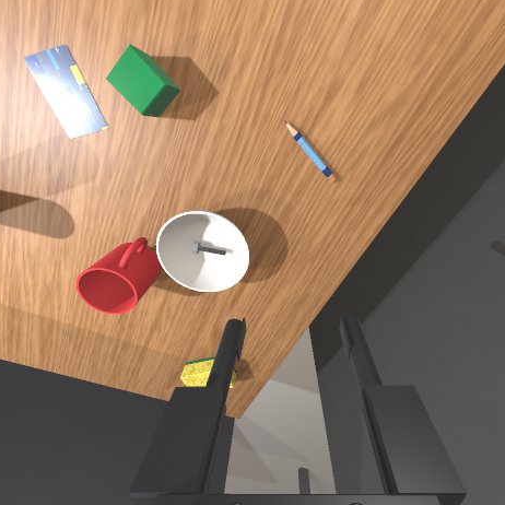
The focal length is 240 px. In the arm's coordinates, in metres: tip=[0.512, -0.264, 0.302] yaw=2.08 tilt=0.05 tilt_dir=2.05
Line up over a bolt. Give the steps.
Bolt: at (207, 249)
Where the gripper would land: (283, 213)
Gap right in the picture ~ -0.121 m
Gap up in the picture ~ -0.048 m
Picture right, in the arm's axes = (cos(yaw), sin(yaw)) = (cos(2.08), sin(2.08)) = (-0.487, 0.873)
Picture up, in the arm's axes = (-sin(yaw), cos(yaw)) = (-0.873, -0.487)
Move = gap right * picture right + gap up * picture up = -0.121 * (-0.487, 0.873) + (-0.048) * (-0.873, -0.487) = (0.101, -0.082) m
Goal = tip + move = (0.512, -0.264) + (0.101, -0.082) = (0.613, -0.346) m
Distance to move = sqrt(0.101**2 + (-0.082)**2) = 0.130 m
Lined up before moving (within 0.02 m)? 0.130 >= 0.02, so no
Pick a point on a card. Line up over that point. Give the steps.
Card: at (66, 91)
Where the gripper would land: (283, 213)
Gap right in the picture ~ -0.255 m
Gap up in the picture ~ 0.162 m
Picture right, in the arm's axes = (cos(yaw), sin(yaw)) = (cos(2.08), sin(2.08)) = (-0.487, 0.873)
Picture up, in the arm's axes = (-sin(yaw), cos(yaw)) = (-0.873, -0.487)
Move = gap right * picture right + gap up * picture up = -0.255 * (-0.487, 0.873) + 0.162 * (-0.873, -0.487) = (-0.017, -0.302) m
Goal = tip + move = (0.512, -0.264) + (-0.017, -0.302) = (0.495, -0.566) m
Distance to move = sqrt((-0.017)**2 + (-0.302)**2) = 0.302 m
Lined up before moving (within 0.02 m)? 0.302 >= 0.02, so no
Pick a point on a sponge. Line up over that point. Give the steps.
Sponge: at (200, 373)
Where the gripper would land: (283, 213)
Gap right in the picture ~ -0.175 m
Gap up in the picture ~ -0.310 m
Picture right, in the arm's axes = (cos(yaw), sin(yaw)) = (cos(2.08), sin(2.08)) = (-0.487, 0.873)
Picture up, in the arm's axes = (-sin(yaw), cos(yaw)) = (-0.873, -0.487)
Move = gap right * picture right + gap up * picture up = -0.175 * (-0.487, 0.873) + (-0.310) * (-0.873, -0.487) = (0.356, -0.002) m
Goal = tip + move = (0.512, -0.264) + (0.356, -0.002) = (0.868, -0.266) m
Distance to move = sqrt(0.356**2 + (-0.002)**2) = 0.356 m
Lined up before moving (within 0.02 m)? 0.356 >= 0.02, so no
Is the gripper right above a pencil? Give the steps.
Pencil: at (312, 153)
Where the gripper would land: (283, 213)
Gap right in the picture ~ 0.041 m
Gap up in the picture ~ 0.085 m
Picture right, in the arm's axes = (cos(yaw), sin(yaw)) = (cos(2.08), sin(2.08)) = (-0.487, 0.873)
Picture up, in the arm's axes = (-sin(yaw), cos(yaw)) = (-0.873, -0.487)
Move = gap right * picture right + gap up * picture up = 0.041 * (-0.487, 0.873) + 0.085 * (-0.873, -0.487) = (-0.094, -0.006) m
Goal = tip + move = (0.512, -0.264) + (-0.094, -0.006) = (0.418, -0.270) m
Distance to move = sqrt((-0.094)**2 + (-0.006)**2) = 0.094 m
Lined up (within 0.02 m)? 0.094 >= 0.02, so no
